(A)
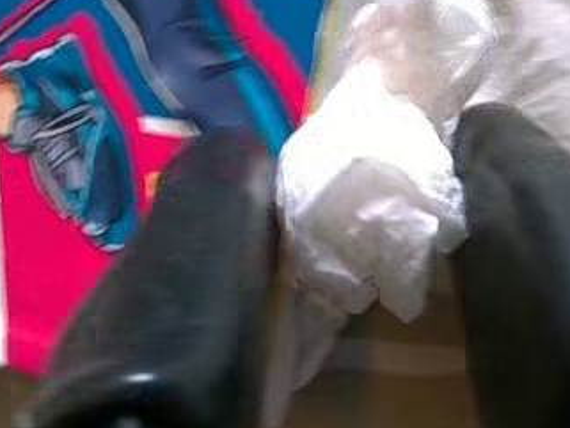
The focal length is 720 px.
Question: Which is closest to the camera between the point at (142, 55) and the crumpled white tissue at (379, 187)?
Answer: crumpled white tissue at (379, 187)

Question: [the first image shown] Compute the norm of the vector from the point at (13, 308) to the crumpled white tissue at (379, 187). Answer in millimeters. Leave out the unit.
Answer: 71

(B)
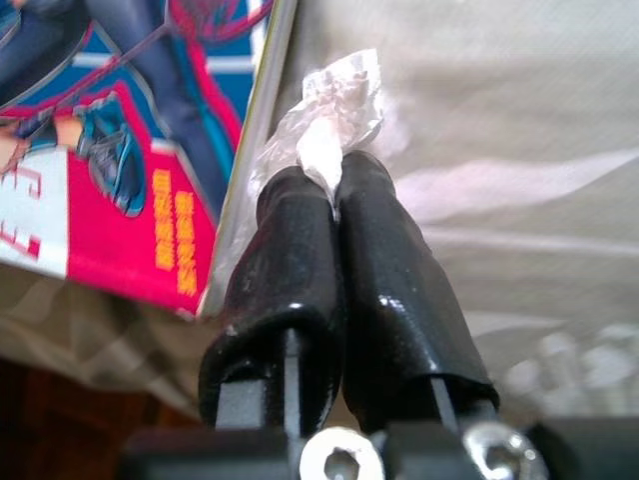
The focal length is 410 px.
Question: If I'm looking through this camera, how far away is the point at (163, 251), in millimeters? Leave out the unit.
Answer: 115

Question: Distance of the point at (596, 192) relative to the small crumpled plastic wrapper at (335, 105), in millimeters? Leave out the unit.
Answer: 74

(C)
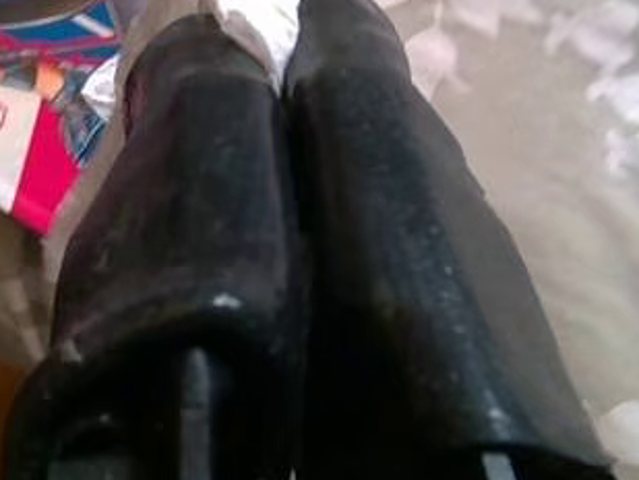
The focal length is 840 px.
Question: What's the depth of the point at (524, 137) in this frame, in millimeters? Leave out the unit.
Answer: 304

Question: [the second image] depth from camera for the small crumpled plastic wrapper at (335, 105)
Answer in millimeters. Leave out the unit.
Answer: 122

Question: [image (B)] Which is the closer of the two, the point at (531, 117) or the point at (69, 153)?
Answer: point at (531, 117)

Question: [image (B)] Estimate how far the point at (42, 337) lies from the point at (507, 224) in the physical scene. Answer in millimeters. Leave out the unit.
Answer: 174

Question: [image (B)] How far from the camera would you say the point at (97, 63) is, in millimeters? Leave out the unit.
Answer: 127

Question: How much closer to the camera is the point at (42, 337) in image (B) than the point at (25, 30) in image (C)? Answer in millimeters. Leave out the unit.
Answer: 129

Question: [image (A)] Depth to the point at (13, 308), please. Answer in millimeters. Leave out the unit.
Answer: 127

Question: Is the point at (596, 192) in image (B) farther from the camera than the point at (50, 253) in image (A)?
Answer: No

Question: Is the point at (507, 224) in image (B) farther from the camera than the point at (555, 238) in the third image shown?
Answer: No

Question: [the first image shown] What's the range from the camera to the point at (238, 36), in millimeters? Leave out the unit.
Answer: 111

